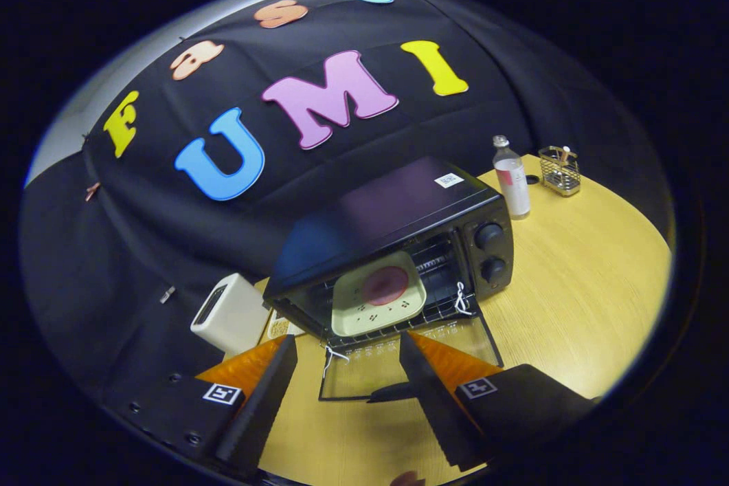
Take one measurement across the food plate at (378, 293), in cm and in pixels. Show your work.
Real size ≈ 8.1 cm
Edges: (362, 298), (407, 273)
Apparent size = √((407 - 362)² + (298 - 273)²) = 51 px
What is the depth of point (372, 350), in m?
0.327
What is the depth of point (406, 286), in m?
0.313
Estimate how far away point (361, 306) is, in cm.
32.8
